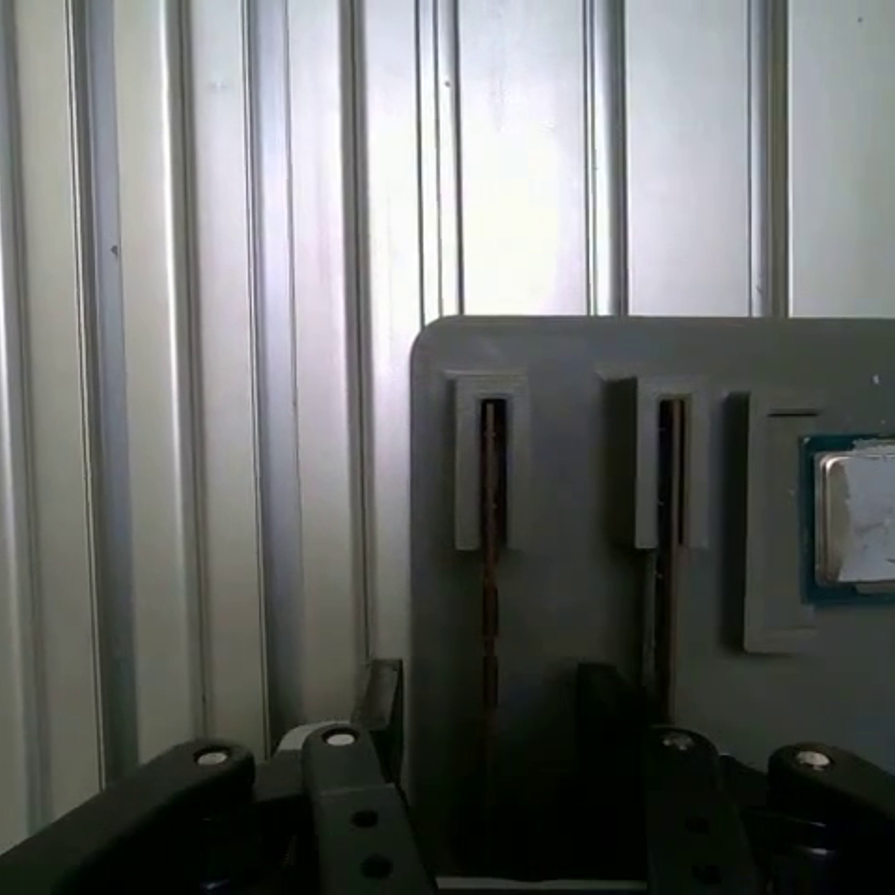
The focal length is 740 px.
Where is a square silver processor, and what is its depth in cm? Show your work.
Position in the image: (888, 495)
Edges: (886, 442), (886, 588)
Size in pixels = 588 - 442 = 146 px
Real size ≈ 3.2 cm
Distance from the camera = focal length * real size / size in pixels = 740 * 3.2 / 146 = 16.2 cm
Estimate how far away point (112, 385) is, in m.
0.171
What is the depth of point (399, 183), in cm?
17.1
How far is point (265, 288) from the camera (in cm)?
17.1
